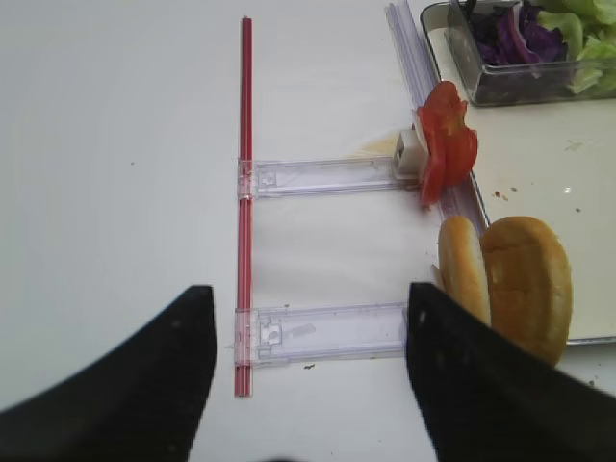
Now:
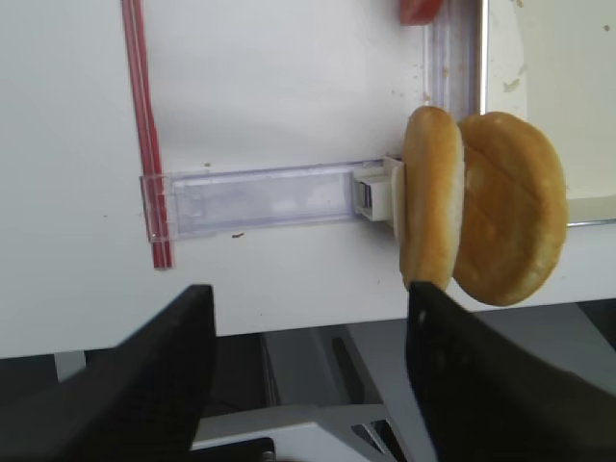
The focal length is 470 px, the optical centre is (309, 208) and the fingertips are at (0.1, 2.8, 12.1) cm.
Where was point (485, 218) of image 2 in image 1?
[513, 291]
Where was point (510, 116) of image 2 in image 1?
[508, 218]
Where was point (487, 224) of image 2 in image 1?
[515, 293]
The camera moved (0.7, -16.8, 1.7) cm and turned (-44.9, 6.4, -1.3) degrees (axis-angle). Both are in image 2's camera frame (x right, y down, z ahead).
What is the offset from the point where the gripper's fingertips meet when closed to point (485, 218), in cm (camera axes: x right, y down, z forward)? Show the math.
In image 1: (513, 291)
Lens distortion: small
Without the rotation = (513, 291) rotated by (44.9, -6.4, 1.3) degrees = (486, -109)
Shift in y = -109 - 218 = -327 px
Pixels from centre = -109 - 208 = -317 px
Depth = (focal length * move down - pixels from centre * move ahead) / shift = (470 * (-16.8) - (-317) * 1.7) / (-327) = (-7896 - (-538.9)) / (-327) = -7357.1 / (-327) = 22.5 cm
Right of the camera = (x - centre x) * depth / focal length = (485 - 309) * 22.5 / 470 = 8.4 cm
Down from the camera = (y - centre y) * depth / focal length = (218 - 208) * 22.5 / 470 = 0.5 cm
From the fingertips = (right, down, depth) - fingertips = (8.4, 0.5, 22.5) - (0.1, 2.8, 12.1) = (8.3, -2.3, 10.4) cm
Would closing now pinch that exact spot? no
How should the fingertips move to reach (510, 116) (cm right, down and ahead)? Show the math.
In image 1: (508, 218)
Lens distortion: small
Without the rotation = (508, 218) rotated by (44.9, -6.4, 1.3) degrees = (511, -222)
Shift in y = -222 - 116 = -338 px
Pixels from centre = -222 - 208 = -430 px
Depth = (focal length * move down - pixels from centre * move ahead) / shift = (470 * (-16.8) - (-430) * 1.7) / (-338) = (-7896 - (-731)) / (-338) = -7165 / (-338) = 21.2 cm
Right of the camera = (x - centre x) * depth / focal length = (510 - 309) * 21.2 / 470 = 9.1 cm
Down from the camera = (y - centre y) * depth / focal length = (116 - 208) * 21.2 / 470 = -4.1 cm
From the fingertips = (right, down, depth) - fingertips = (9.1, -4.1, 21.2) - (0.1, 2.8, 12.1) = (9.0, -6.9, 9.1) cm
Would closing now pinch that exact spot? no
